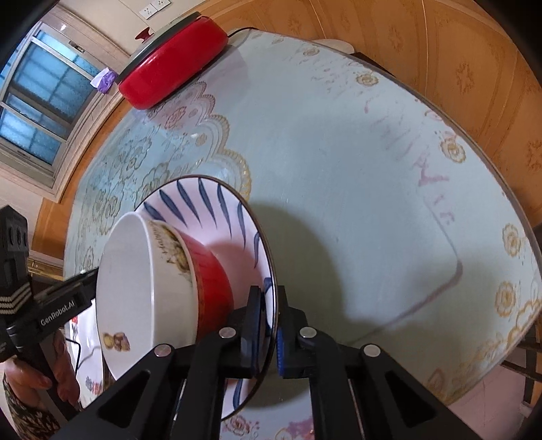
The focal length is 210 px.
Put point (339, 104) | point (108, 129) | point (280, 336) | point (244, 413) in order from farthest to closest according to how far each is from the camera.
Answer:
point (108, 129) → point (339, 104) → point (244, 413) → point (280, 336)

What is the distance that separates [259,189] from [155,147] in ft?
0.852

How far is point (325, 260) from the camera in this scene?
0.462ft

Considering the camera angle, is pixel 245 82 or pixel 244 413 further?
pixel 245 82

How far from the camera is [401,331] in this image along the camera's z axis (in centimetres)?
10.4

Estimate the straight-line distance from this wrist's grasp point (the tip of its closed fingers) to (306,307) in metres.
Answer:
0.031

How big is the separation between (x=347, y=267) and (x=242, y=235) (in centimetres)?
7.4

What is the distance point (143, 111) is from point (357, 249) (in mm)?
662

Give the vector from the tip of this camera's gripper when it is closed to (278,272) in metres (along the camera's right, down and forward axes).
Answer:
(0.008, -0.009, 0.024)

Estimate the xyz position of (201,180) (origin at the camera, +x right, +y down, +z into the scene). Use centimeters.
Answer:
(-4.5, -3.9, 13.7)

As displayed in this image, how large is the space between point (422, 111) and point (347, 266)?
17.3 cm

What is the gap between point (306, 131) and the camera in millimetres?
180

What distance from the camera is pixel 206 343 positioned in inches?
2.70

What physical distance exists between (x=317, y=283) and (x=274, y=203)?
0.243ft

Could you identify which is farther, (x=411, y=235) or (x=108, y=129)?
(x=108, y=129)

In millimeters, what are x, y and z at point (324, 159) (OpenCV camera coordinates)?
(49, -64, 163)

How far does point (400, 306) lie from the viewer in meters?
0.109

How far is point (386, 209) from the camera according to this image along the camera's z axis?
0.430 feet

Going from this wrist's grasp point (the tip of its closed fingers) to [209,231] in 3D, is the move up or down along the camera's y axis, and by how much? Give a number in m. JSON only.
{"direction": "up", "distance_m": 0.040}

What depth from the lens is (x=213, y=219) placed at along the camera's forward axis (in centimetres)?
15.2

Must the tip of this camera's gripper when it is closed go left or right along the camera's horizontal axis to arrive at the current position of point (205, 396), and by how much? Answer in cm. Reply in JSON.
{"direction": "left", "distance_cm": 1.8}

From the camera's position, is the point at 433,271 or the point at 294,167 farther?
the point at 294,167

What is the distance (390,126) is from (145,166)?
1.179 feet

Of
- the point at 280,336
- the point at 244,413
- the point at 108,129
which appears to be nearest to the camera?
the point at 280,336

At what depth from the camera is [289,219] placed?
162 millimetres

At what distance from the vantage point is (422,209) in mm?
118

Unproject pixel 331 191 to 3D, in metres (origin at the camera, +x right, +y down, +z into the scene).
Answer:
(0.050, -0.035, 0.153)
